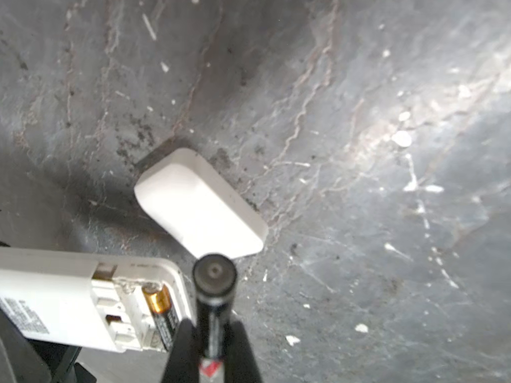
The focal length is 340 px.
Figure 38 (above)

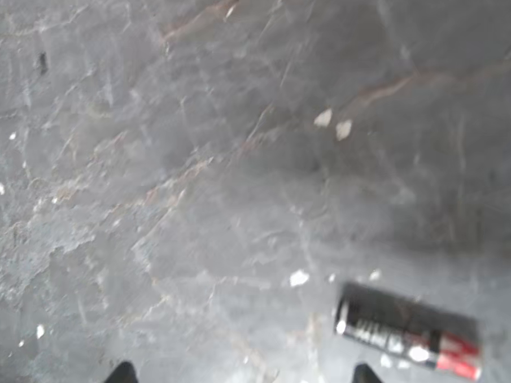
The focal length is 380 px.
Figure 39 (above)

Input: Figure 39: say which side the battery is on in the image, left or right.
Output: right
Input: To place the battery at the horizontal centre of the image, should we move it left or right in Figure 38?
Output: right
